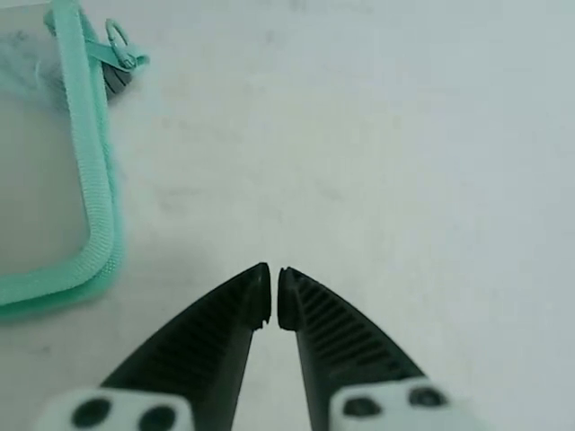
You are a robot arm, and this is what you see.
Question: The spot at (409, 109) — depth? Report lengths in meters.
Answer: Approximately 0.246 meters.

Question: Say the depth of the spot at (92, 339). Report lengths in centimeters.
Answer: Approximately 18.6 centimeters.

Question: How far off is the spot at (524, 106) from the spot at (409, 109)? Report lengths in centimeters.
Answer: Approximately 7.6 centimeters.

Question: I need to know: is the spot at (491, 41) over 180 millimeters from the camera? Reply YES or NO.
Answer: YES.

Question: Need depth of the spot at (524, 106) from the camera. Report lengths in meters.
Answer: Approximately 0.257 meters.

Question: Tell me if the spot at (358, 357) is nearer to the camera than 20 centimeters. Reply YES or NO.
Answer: YES.

